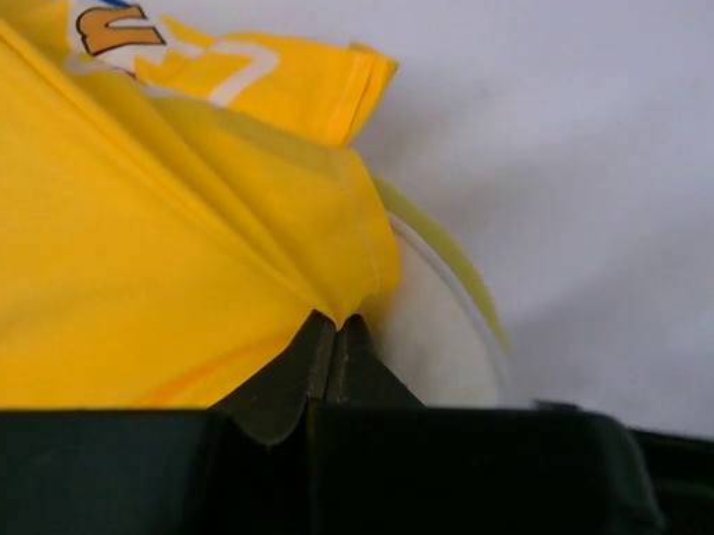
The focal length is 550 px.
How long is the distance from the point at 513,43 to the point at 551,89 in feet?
0.17

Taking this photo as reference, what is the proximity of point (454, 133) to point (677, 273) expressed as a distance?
0.23m

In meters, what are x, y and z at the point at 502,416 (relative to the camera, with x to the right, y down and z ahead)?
(0.009, 0.009, 0.034)

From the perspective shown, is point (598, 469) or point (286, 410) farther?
point (286, 410)

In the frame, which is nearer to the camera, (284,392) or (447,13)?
(284,392)

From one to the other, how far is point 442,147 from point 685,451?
34.8cm

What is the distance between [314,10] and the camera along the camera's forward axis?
1.498 feet

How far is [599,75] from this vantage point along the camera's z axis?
0.47 m

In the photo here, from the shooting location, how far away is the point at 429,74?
1.513 feet

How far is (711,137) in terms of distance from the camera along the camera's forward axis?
0.47 meters

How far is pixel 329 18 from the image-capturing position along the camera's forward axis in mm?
457

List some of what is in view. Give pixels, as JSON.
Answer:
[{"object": "pillowcase", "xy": [126, 200]}]

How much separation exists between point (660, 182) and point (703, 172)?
0.04 metres

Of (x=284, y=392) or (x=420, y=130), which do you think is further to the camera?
(x=420, y=130)

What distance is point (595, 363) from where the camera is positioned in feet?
1.50

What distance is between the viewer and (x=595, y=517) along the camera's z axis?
3.0cm

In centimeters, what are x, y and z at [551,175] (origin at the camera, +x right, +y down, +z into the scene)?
(16.7, -8.0, 46.4)

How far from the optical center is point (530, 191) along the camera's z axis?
1.519 ft
